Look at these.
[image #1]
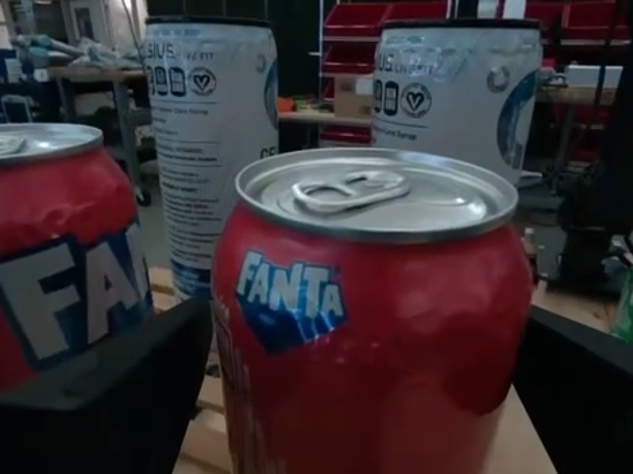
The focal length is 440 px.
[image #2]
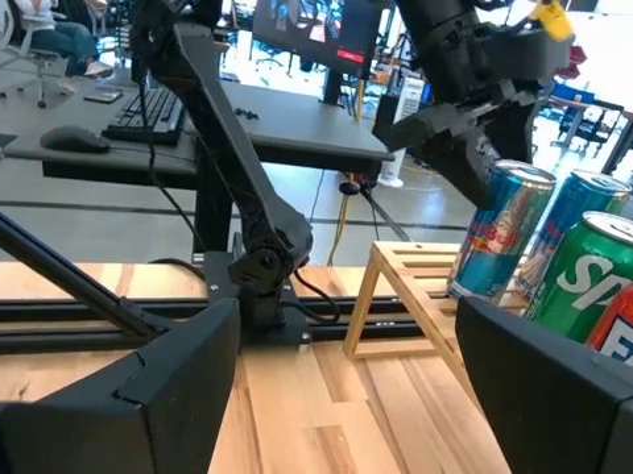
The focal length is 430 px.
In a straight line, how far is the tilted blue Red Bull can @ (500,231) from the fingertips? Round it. 12 inches
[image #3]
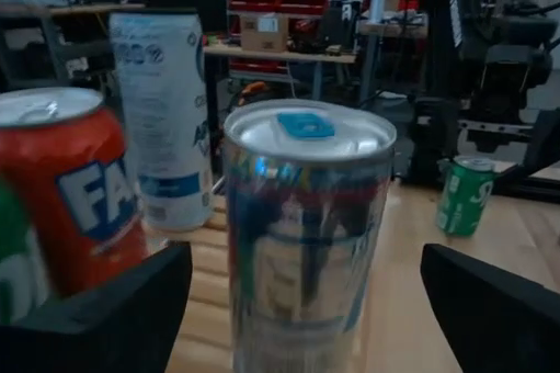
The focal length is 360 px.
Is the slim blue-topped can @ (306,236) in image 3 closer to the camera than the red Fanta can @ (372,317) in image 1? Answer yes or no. no
